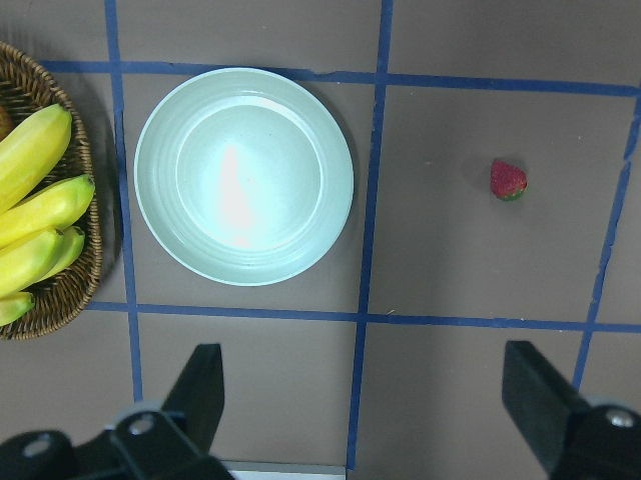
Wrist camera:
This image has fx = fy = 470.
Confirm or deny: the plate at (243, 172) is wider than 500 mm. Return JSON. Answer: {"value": false}
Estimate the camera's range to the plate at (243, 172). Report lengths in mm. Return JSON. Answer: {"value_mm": 438}
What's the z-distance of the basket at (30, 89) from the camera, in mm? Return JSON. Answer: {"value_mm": 410}
